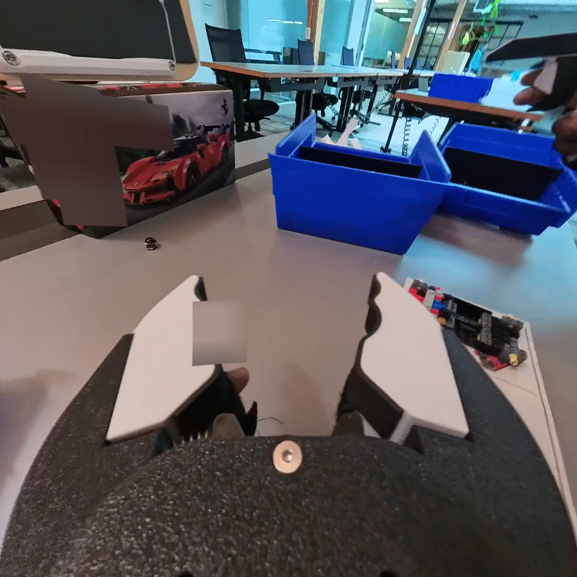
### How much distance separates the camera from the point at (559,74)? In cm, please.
The point at (559,74) sits about 24.3 cm away.

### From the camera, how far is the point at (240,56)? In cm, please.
The point at (240,56) sits about 255.4 cm away.

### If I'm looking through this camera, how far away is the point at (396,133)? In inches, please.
Approximately 156.3 in.

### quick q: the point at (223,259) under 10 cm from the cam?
no

